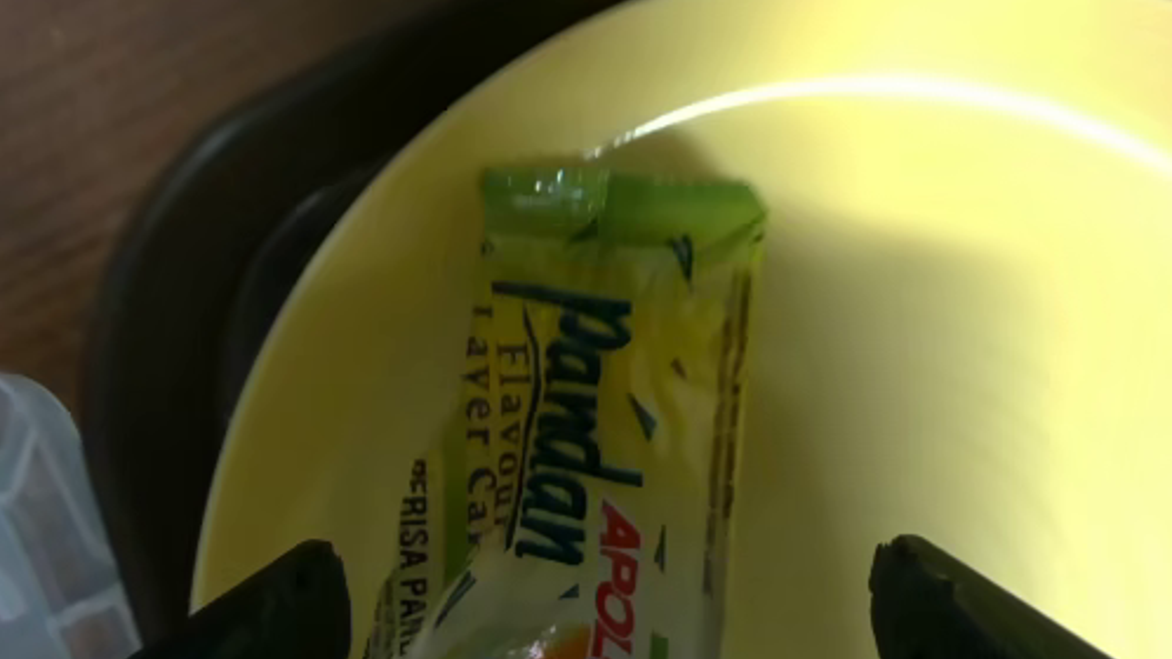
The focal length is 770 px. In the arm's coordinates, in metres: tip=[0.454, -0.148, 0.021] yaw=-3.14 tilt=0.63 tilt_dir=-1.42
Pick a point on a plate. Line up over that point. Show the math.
Plate: pixel (1039, 144)
Where the gripper would land: (606, 565)
Error right in the picture ≈ 0.062 m
Error up in the picture ≈ 0.060 m
Picture right, in the arm's axes = (cos(yaw), sin(yaw)) = (cos(-3.14), sin(-3.14)) = (-1.000, -0.002)
Picture up, in the arm's axes = (-sin(yaw), cos(yaw)) = (0.002, -1.000)
Move = error right * picture right + error up * picture up = 0.062 * (-1.000, -0.002) + 0.060 * (0.002, -1.000) = (-0.062, -0.060) m
Goal = tip + move = (0.454, -0.148) + (-0.062, -0.060) = (0.392, -0.208) m
Length of the move = sqrt((-0.062)^2 + (-0.060)^2) = 0.086 m
Lined up before the move (within 0.02 m)? 0.086 >= 0.02, so no
